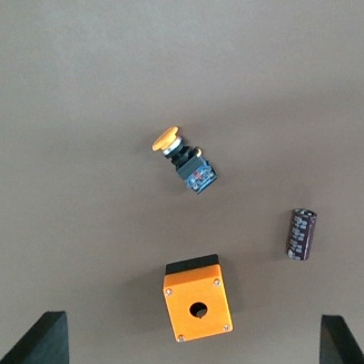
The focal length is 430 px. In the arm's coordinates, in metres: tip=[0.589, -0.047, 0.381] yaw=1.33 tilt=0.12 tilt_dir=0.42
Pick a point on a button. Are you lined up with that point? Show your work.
Button: at (186, 158)
Going straight down, the gripper lands at: (191, 156)
Offset right in the picture ≈ -0.006 m
Offset up in the picture ≈ -0.004 m
Picture right, in the arm's axes = (cos(yaw), sin(yaw)) = (cos(1.33), sin(1.33)) = (0.238, 0.971)
Picture up, in the arm's axes = (-sin(yaw), cos(yaw)) = (-0.971, 0.238)
Move = offset right × picture right + offset up × picture up = -0.006 × (0.238, 0.971) + (-0.004) × (-0.971, 0.238) = (0.002, -0.007) m
New position = tip + move = (0.589, -0.047) + (0.002, -0.007) = (0.591, -0.054) m
Distance to move = √(0.002² + (-0.007)²) = 0.007 m
Lined up (within 0.02 m)? 0.007 < 0.02, so yes
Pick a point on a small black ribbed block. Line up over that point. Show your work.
Small black ribbed block: at (302, 234)
Going straight down, the gripper lands at: (191, 156)
Offset right in the picture ≈ 0.138 m
Offset up in the picture ≈ -0.105 m
Picture right, in the arm's axes = (cos(yaw), sin(yaw)) = (cos(1.33), sin(1.33)) = (0.238, 0.971)
Picture up, in the arm's axes = (-sin(yaw), cos(yaw)) = (-0.971, 0.238)
Move = offset right × picture right + offset up × picture up = 0.138 × (0.238, 0.971) + (-0.105) × (-0.971, 0.238) = (0.135, 0.109) m
New position = tip + move = (0.589, -0.047) + (0.135, 0.109) = (0.724, 0.062) m
Distance to move = √(0.135² + 0.109²) = 0.174 m
Lined up before the move (within 0.02 m)? 0.174 ≥ 0.02, so no
